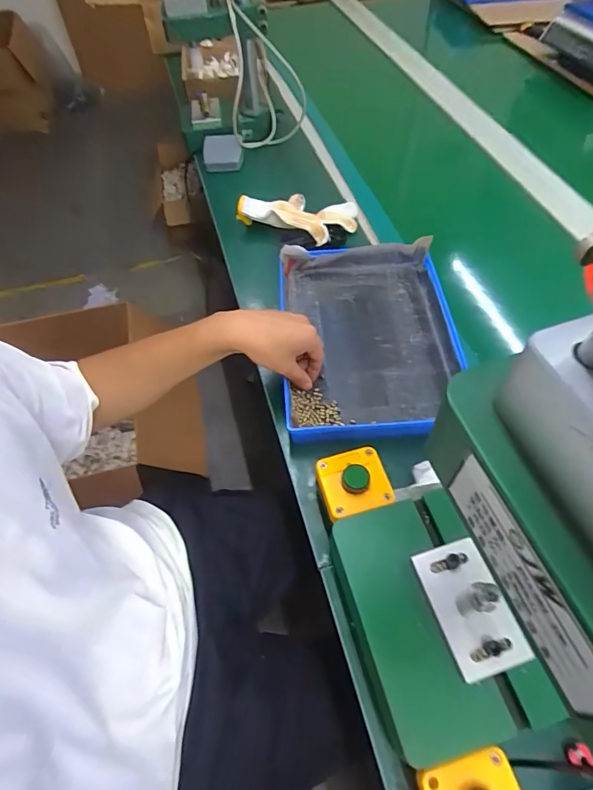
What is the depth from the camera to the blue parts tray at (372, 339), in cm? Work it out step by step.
Opposite edges: (369, 245), (369, 439)
Physical size parallel to the image plane ~ 27.4 cm
Size in the image = 439 - 245 = 194 px
Focal length ~ 430 px
Depth = focal length * physical size / size in the image = 430 * 27.4 / 194 = 60.7 cm
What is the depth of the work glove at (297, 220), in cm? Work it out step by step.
Opposite edges: (236, 208), (358, 227)
Physical size parallel to the image plane ~ 22.1 cm
Size in the image = sqrt((358 - 236)**2 + (227 - 208)**2) = 123 px
Depth = focal length * physical size / size in the image = 430 * 22.1 / 123 = 77.3 cm
